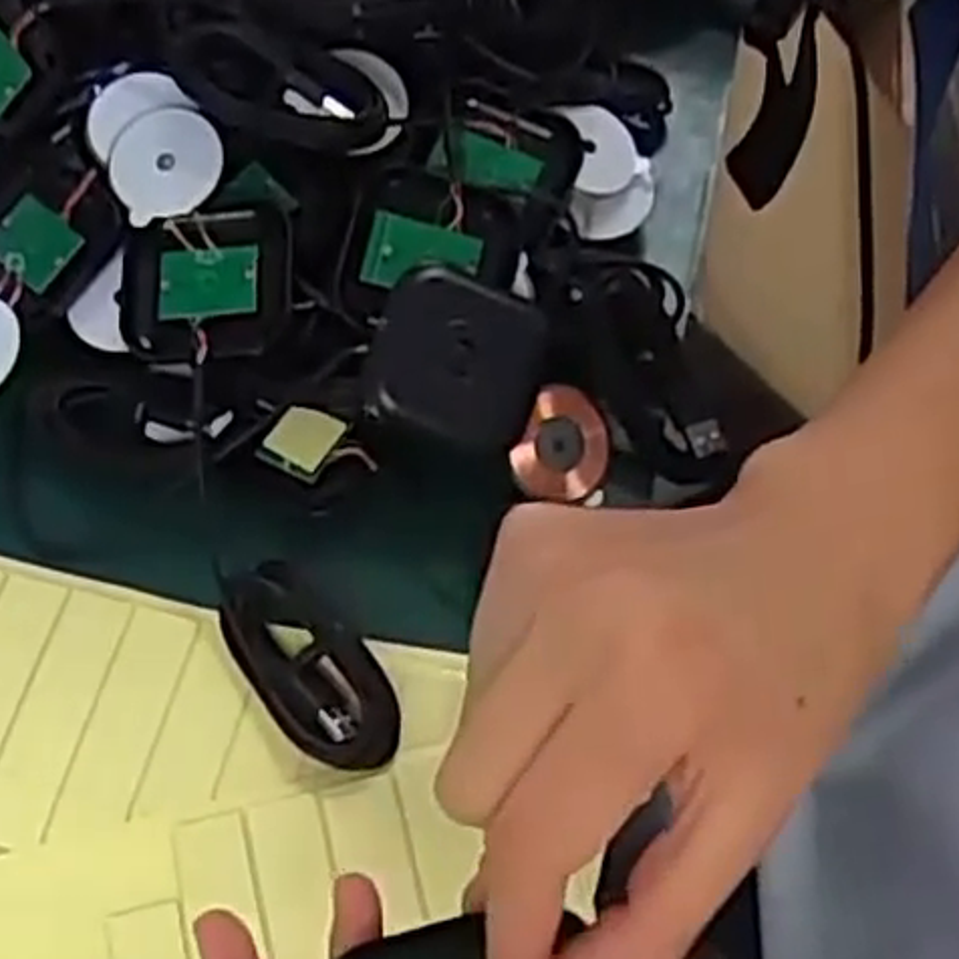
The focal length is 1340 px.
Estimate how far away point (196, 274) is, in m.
0.463
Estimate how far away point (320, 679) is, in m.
0.433
